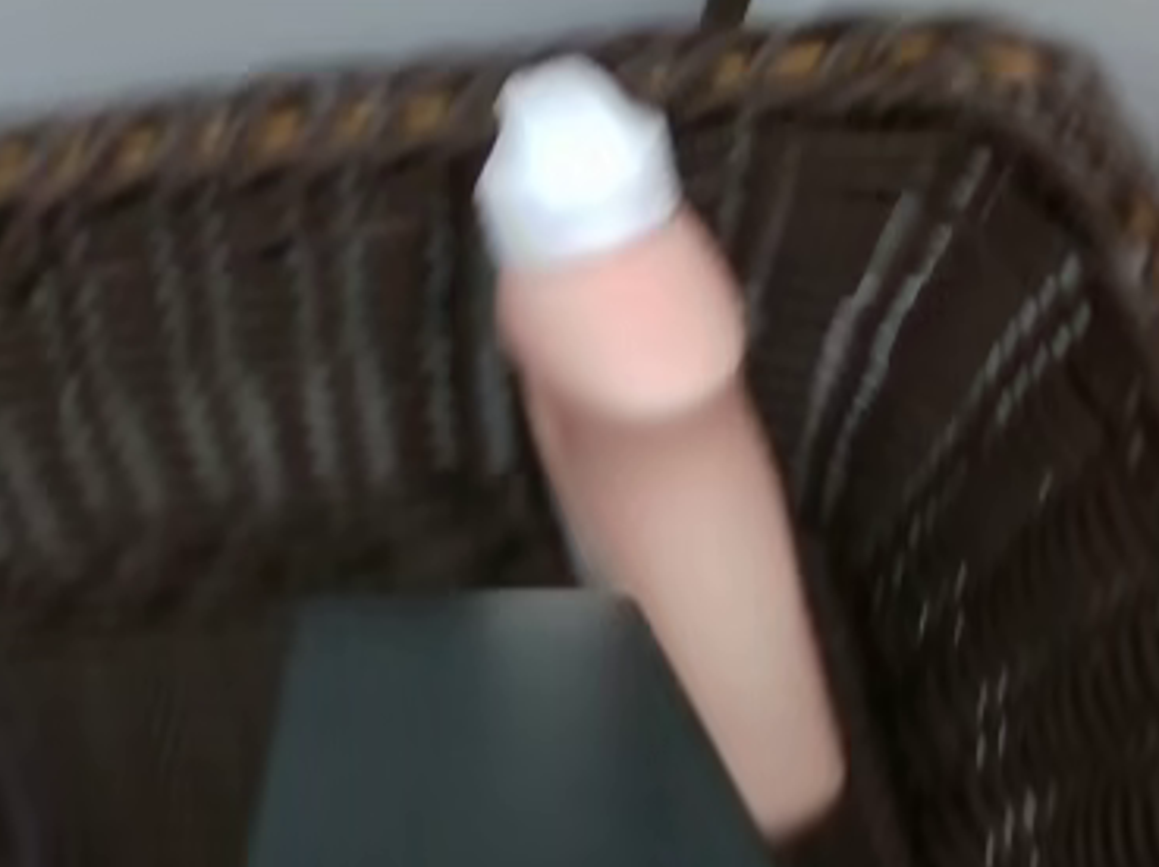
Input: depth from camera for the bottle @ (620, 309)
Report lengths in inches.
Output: About 11.8 in.
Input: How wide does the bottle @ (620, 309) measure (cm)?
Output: My estimate is 3.5 cm.
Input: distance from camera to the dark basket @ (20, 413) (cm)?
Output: The depth is 35.9 cm.
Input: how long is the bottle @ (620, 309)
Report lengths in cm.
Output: close to 13.4 cm
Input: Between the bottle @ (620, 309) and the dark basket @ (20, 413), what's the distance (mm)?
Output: Somewhere around 123 mm.
